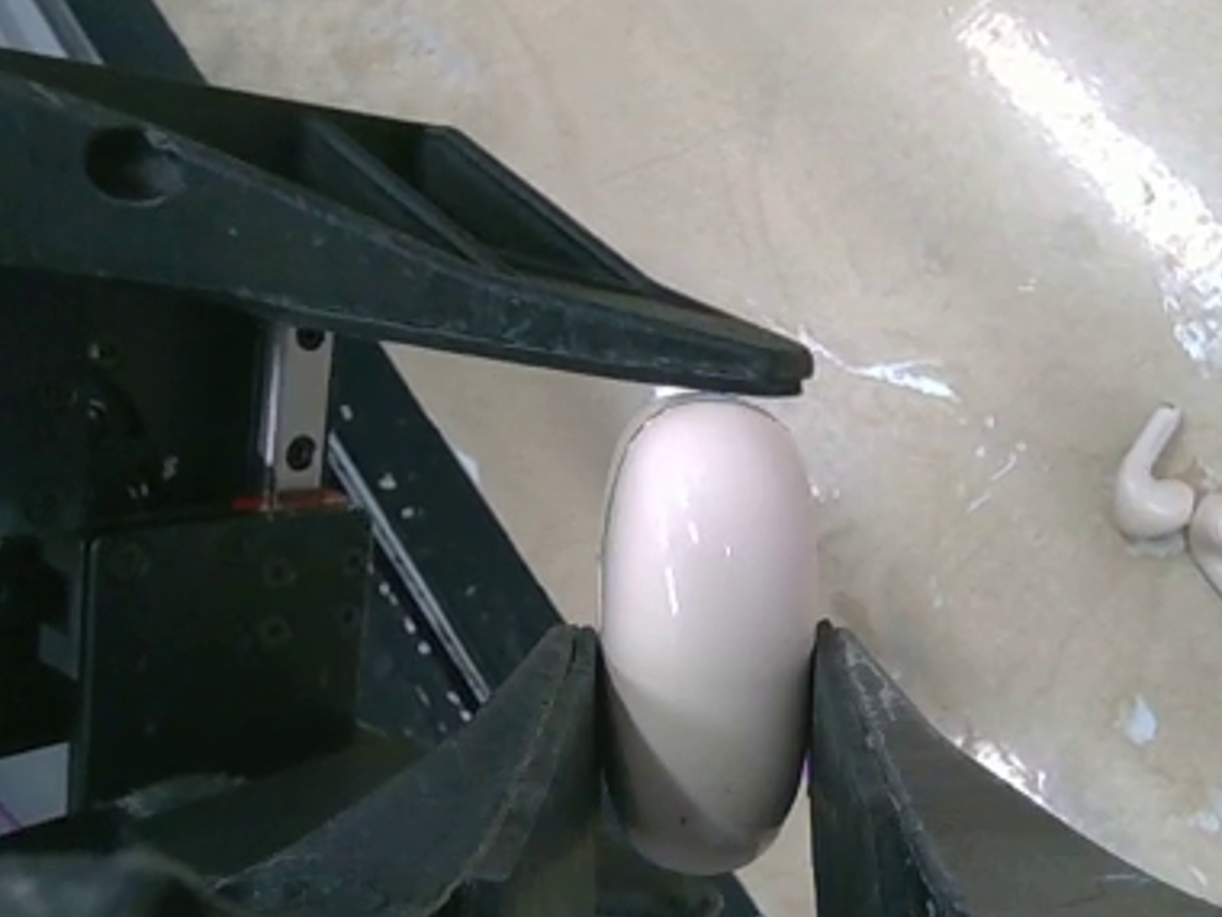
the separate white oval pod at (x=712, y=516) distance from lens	5 inches
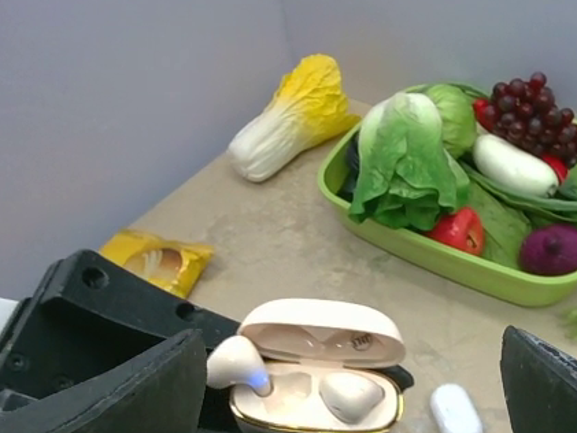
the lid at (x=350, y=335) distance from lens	7 inches
